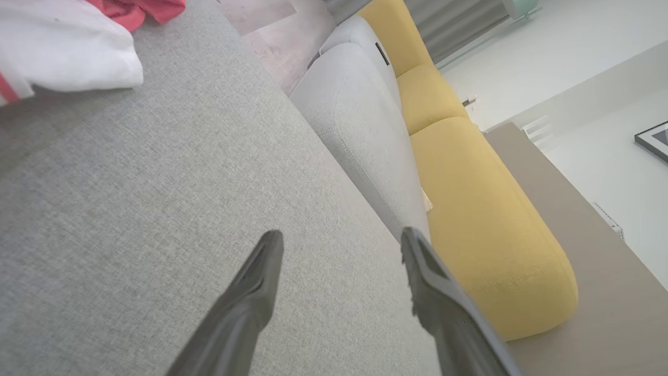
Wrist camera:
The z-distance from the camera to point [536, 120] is 187.0 centimetres.
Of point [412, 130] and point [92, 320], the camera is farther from point [412, 130].
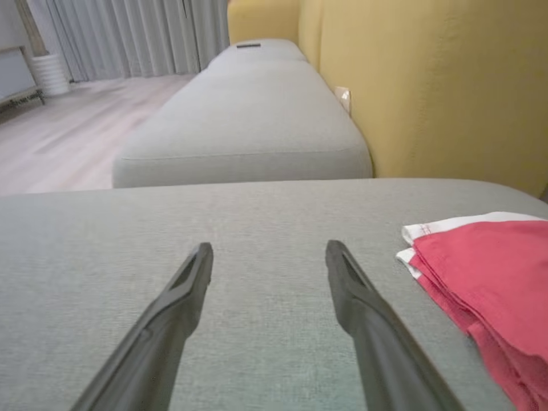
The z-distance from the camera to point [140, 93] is 270.9 centimetres.
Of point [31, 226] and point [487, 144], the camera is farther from point [487, 144].
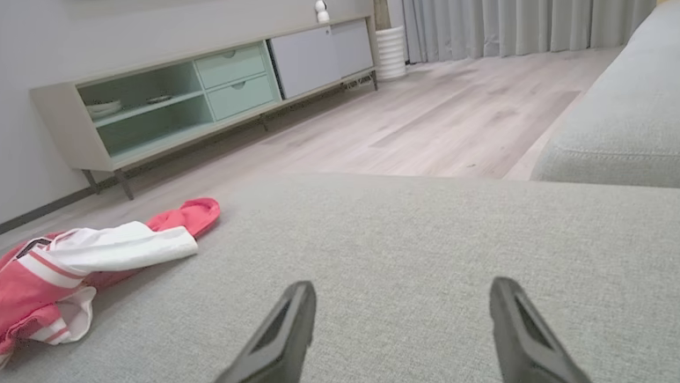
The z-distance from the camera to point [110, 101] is 214.7 centimetres.
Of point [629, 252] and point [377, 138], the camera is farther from point [377, 138].
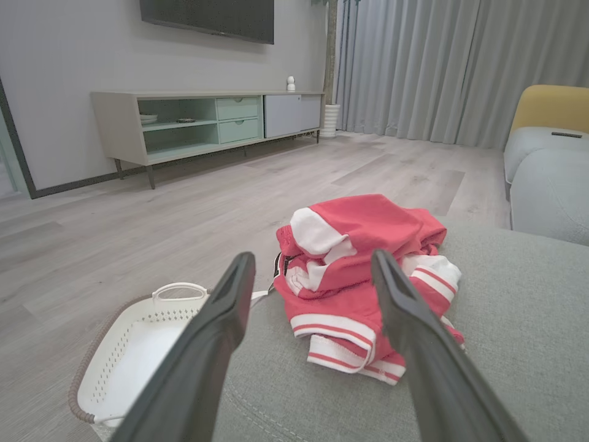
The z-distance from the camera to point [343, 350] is 23.4 centimetres.
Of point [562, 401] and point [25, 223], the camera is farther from point [25, 223].
